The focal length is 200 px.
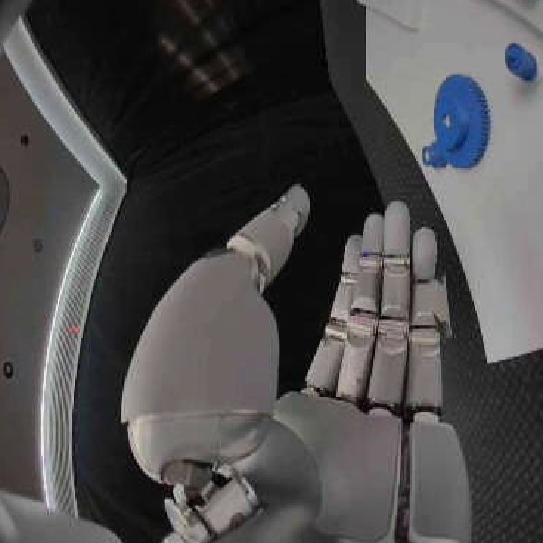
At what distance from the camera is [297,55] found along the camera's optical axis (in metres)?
0.998

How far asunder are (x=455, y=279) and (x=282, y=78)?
1.413 metres

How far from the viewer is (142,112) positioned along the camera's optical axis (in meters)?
1.139

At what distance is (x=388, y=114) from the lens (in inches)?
9.20

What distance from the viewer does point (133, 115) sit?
1.135 meters

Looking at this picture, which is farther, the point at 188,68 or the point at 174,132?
the point at 174,132

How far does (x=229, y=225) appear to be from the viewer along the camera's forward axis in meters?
0.987

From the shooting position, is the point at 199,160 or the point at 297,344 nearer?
the point at 297,344

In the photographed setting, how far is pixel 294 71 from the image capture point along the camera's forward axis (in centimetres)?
107.9

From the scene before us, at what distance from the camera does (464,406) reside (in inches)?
5.36

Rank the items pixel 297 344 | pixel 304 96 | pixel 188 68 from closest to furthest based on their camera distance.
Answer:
pixel 297 344, pixel 188 68, pixel 304 96

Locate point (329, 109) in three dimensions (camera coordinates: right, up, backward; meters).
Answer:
(0.345, 0.821, -1.094)

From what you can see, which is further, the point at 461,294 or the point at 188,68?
the point at 188,68

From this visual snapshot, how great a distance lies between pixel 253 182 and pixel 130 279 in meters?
0.882

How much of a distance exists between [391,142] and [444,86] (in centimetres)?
15.7

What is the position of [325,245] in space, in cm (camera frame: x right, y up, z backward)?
(21.4, 8.4, -79.0)

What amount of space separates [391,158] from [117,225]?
5.887 feet

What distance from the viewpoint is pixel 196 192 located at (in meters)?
1.148

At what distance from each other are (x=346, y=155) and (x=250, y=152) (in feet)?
1.802

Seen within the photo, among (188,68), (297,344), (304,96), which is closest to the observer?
(297,344)

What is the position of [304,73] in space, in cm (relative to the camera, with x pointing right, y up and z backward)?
(18.7, 104.8, -108.7)

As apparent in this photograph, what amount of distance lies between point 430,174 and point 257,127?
125.3cm

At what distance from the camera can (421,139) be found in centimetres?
17.0
